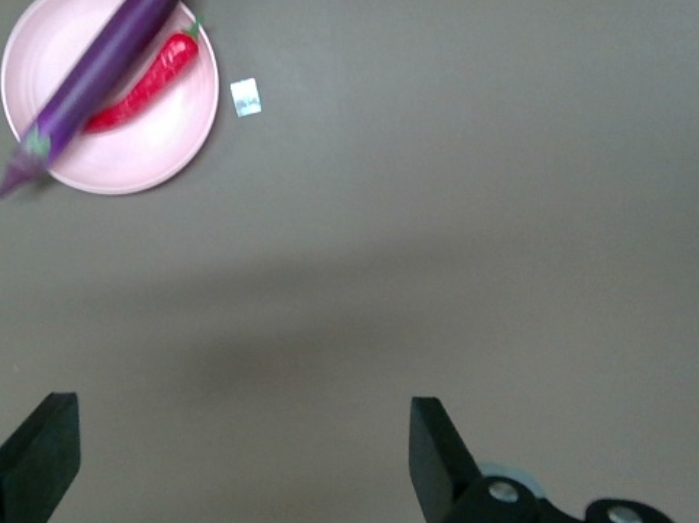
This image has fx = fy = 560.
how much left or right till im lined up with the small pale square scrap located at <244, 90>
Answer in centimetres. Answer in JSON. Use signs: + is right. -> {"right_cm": -2.7}
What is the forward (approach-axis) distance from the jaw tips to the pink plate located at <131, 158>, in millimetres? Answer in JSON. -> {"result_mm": 376}
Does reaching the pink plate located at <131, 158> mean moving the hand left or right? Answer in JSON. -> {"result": "left"}
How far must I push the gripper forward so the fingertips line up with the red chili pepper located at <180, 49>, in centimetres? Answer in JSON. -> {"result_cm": 35.5}
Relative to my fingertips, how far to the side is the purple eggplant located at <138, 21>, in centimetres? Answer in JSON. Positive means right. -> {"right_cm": -11.5}
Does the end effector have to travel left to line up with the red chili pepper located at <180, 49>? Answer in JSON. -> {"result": true}
